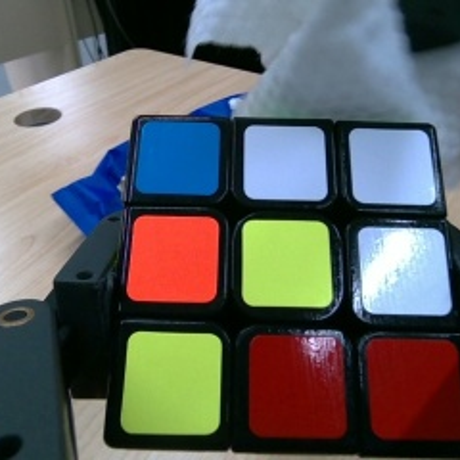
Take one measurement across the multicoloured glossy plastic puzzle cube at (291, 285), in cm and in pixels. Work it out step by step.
Actual size ≈ 6.1 cm
Endpoints: (120, 280), (453, 290)
Size in pixels = sqrt((453 - 120)^2 + (290 - 280)^2) = 333 px
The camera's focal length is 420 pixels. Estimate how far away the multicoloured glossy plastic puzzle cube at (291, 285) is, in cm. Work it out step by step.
Depth = focal length * actual size / size in pixels = 420 * 6.1 / 333 = 7.7 cm
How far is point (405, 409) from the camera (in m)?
0.069
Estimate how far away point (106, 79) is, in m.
0.535
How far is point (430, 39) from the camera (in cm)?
10.4
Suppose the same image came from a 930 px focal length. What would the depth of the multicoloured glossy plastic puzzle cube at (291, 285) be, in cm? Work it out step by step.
Depth = focal length * actual size / size in pixels = 930 * 6.1 / 333 = 17.0 cm
